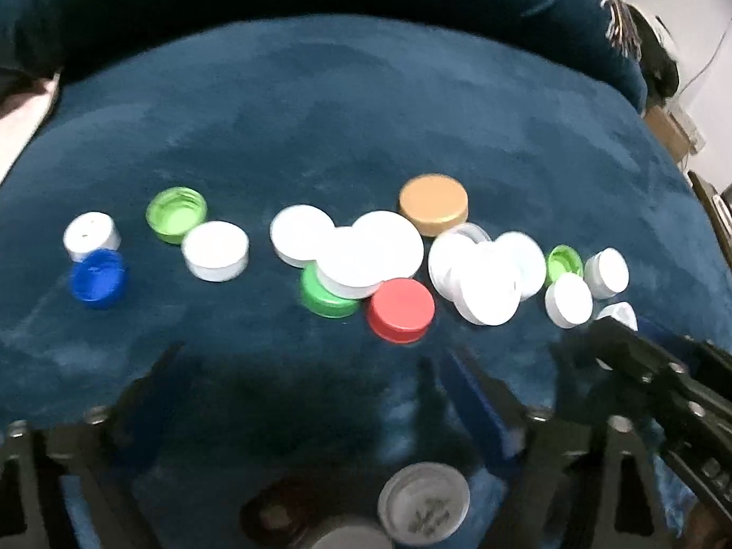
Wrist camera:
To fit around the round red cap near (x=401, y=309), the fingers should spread 0.028 m.
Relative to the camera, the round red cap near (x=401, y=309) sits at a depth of 0.137 m.
